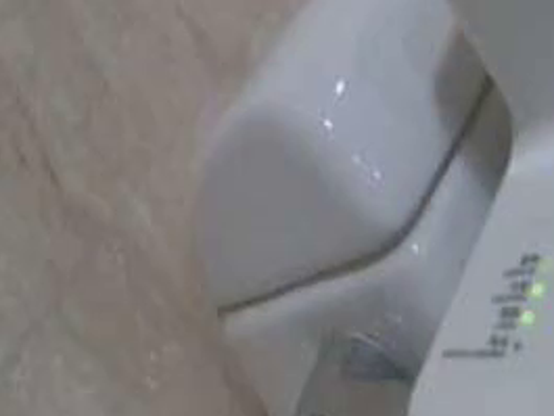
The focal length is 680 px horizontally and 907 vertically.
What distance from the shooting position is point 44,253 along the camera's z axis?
347 mm

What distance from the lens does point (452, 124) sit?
9.89 inches

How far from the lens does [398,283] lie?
241 mm

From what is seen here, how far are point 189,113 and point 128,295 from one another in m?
0.090

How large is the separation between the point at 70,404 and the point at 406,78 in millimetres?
208

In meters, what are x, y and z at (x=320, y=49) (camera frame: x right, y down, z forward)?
(0.017, -0.046, 0.261)

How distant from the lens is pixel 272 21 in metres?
0.447

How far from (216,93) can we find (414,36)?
179mm

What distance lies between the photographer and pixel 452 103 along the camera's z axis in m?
0.253

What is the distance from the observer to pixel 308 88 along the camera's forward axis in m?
0.252

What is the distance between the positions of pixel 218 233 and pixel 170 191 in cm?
7.7

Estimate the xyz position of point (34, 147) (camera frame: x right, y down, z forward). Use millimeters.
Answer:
(-128, -24, 355)

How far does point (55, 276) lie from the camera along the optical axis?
34.7 centimetres

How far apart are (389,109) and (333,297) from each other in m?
0.061

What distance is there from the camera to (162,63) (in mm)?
397

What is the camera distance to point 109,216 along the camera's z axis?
367mm

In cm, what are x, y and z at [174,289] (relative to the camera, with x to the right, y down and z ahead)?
(-5.8, 3.4, 37.6)
